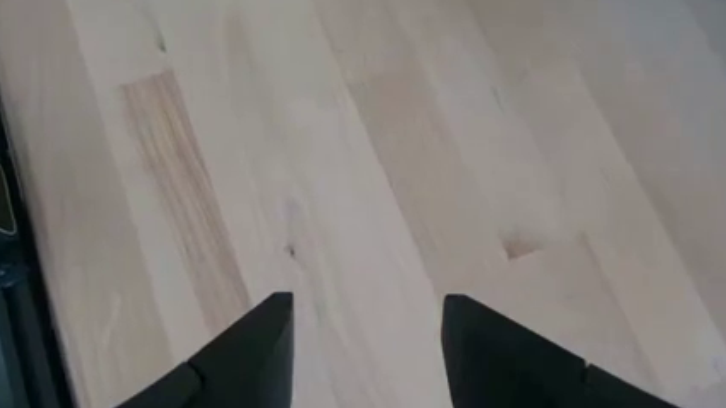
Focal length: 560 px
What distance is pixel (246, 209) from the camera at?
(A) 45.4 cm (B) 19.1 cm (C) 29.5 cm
C
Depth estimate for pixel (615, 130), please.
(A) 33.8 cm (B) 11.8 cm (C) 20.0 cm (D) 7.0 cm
A
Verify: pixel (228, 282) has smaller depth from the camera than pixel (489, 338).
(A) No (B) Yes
A
